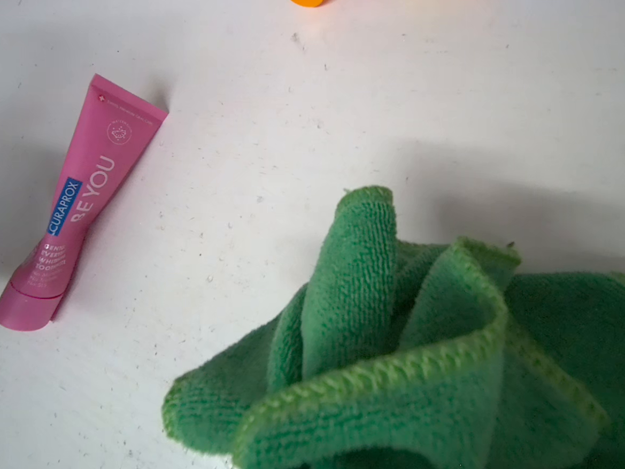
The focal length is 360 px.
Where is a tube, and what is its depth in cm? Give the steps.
Pixel: (117, 125)
Endpoints: (3, 325), (131, 94)
Size in the image = √((131 - 3)² + (325 - 94)²) = 264 px
Actual size ≈ 14.0 cm
Depth = focal length · actual size / size in the image = 360 · 14.0 / 264 = 19.1 cm
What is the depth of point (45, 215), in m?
0.23
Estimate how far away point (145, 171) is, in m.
0.21
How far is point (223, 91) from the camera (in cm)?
19.3
